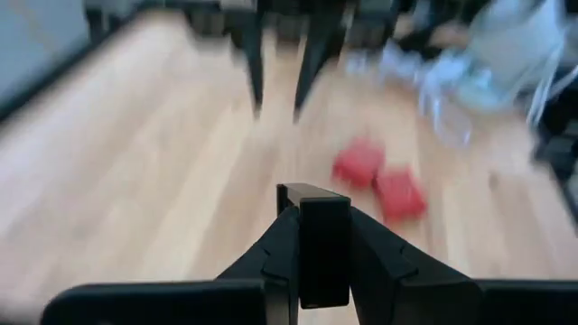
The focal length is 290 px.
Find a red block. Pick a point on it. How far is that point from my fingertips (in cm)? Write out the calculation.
Where the fingertips would meet: at (318, 216), depth ≈ 11.0 cm
Red block: at (359, 159), depth ≈ 35.9 cm
Ahead = object depth - fingertip depth = 35.9 - 11.0 = 24.9 cm
Right of the fingertips ≈ 7.4 cm
Down from the fingertips ≈ -2.7 cm
Total distance = sqrt(ahead^2 + right^2 + down^2) = sqrt(24.9^2 + 7.4^2 + (-2.7)^2) = 26.1 cm
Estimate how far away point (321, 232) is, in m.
0.089
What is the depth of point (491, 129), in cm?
45.6
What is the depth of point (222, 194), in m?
0.339
